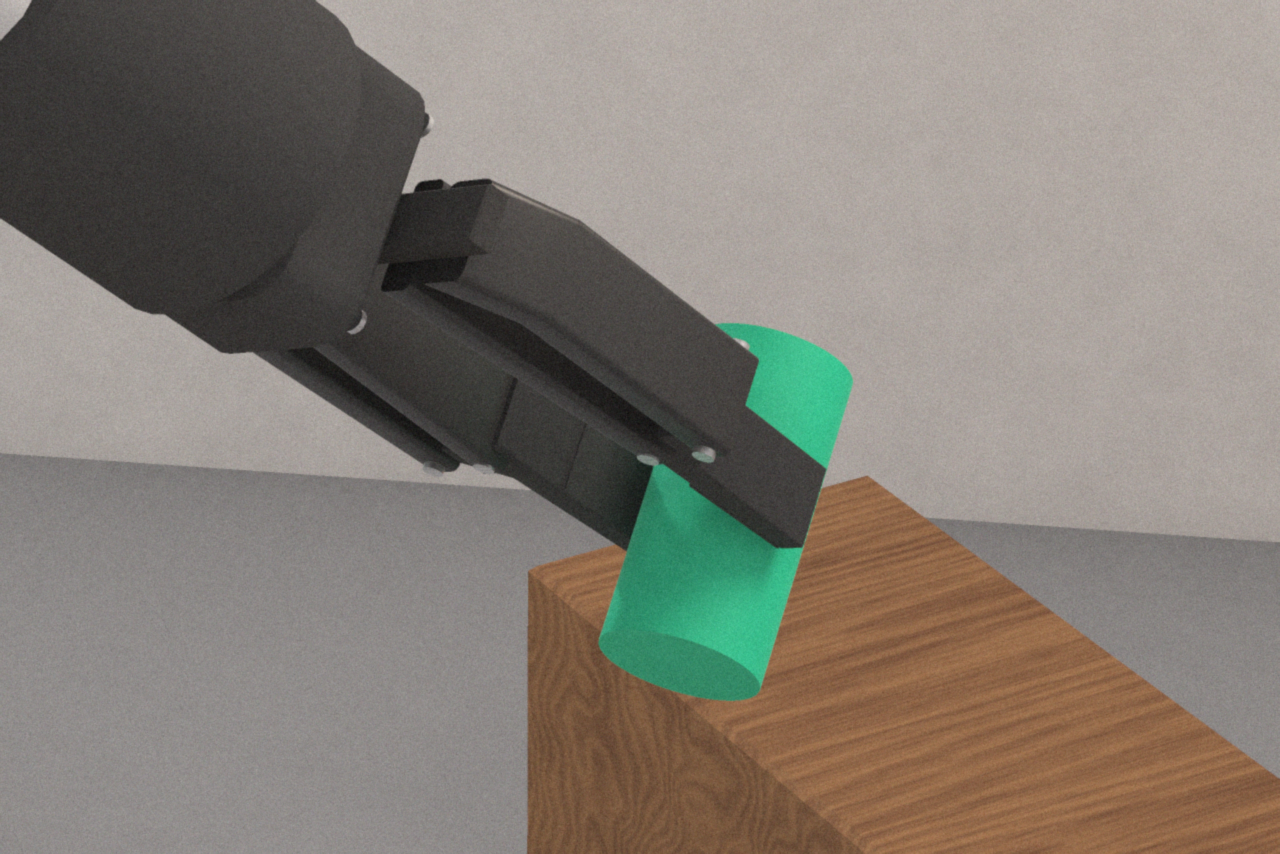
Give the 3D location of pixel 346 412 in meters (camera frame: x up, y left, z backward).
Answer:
(0.003, 0.060, -1.077)

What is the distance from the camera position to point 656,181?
3.26 m

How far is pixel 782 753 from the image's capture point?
2.61m

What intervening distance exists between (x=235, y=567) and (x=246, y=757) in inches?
9.11

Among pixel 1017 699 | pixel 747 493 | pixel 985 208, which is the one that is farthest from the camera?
pixel 985 208

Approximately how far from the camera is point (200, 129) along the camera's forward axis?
0.96 metres

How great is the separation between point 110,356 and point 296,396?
4.79 inches

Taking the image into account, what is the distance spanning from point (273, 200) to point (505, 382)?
0.400 feet

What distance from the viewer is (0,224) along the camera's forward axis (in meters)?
3.33

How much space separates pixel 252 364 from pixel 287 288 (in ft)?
7.79

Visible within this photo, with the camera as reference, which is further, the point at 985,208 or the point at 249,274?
the point at 985,208

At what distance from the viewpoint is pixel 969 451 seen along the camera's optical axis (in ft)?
10.88

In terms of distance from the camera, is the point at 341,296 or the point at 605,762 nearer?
the point at 341,296

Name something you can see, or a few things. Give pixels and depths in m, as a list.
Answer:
- cylinder (710,563): 1.075 m

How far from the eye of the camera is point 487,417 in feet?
3.53

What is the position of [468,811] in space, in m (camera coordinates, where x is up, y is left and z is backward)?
(-0.220, 0.098, -3.016)

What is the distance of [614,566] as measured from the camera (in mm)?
2781

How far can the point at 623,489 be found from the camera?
1.10m
